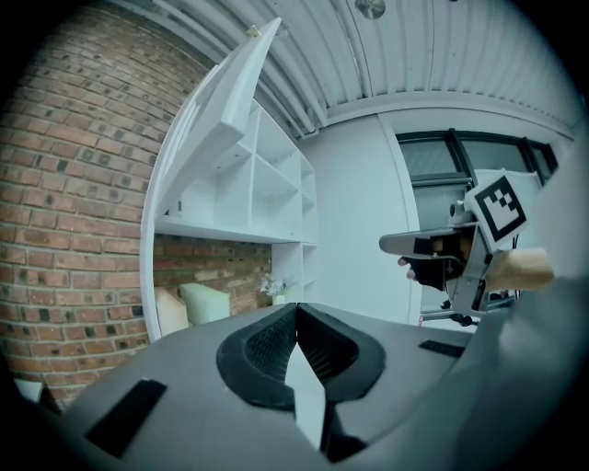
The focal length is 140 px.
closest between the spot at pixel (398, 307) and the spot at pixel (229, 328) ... The spot at pixel (229, 328)
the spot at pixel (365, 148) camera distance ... 1.208 m
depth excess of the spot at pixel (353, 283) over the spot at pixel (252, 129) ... 0.622 m
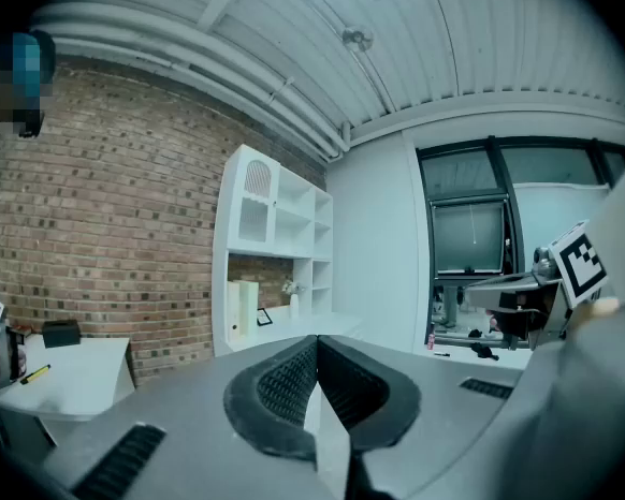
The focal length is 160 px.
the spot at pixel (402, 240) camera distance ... 1.388 m
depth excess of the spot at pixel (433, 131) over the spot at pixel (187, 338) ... 0.459 m
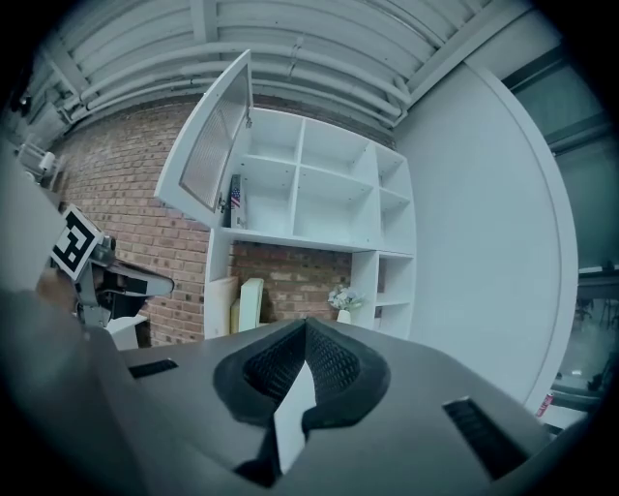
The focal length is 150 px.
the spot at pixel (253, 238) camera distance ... 0.611 m
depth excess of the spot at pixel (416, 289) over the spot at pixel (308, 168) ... 0.309 m
